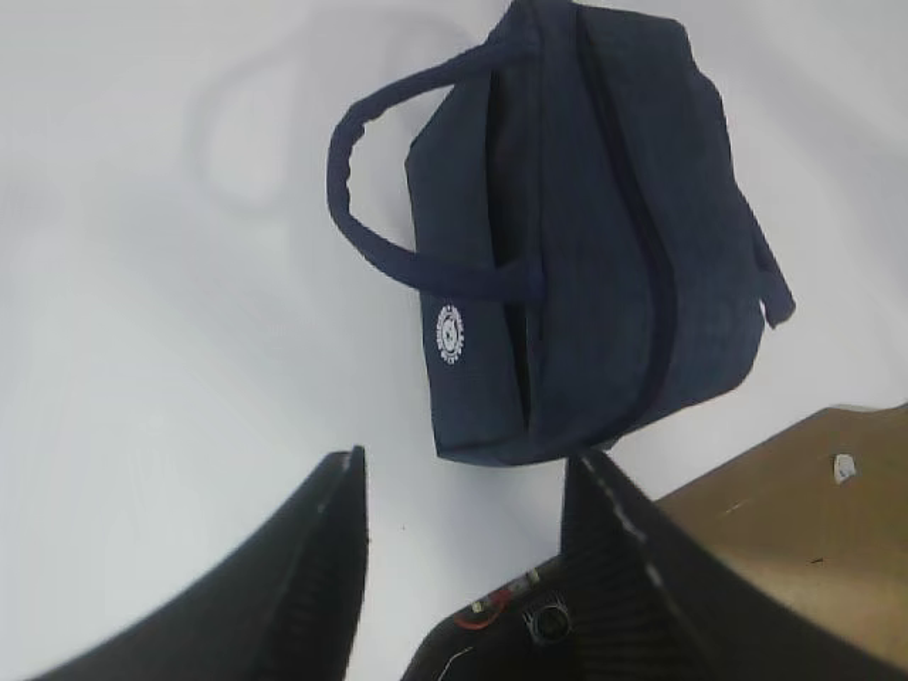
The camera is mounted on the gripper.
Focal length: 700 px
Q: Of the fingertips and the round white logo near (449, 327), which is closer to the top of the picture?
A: The round white logo near (449, 327) is closer to the top edge than the fingertips.
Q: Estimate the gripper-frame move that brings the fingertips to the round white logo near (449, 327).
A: The gripper should go 0.7cm to the left, 7.3cm down and 26.4cm forward.
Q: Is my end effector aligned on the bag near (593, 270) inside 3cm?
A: no
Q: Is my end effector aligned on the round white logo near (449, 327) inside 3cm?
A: no
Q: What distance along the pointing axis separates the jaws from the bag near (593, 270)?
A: 17.9cm from the fingertips.
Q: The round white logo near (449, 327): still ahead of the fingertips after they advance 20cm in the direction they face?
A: yes
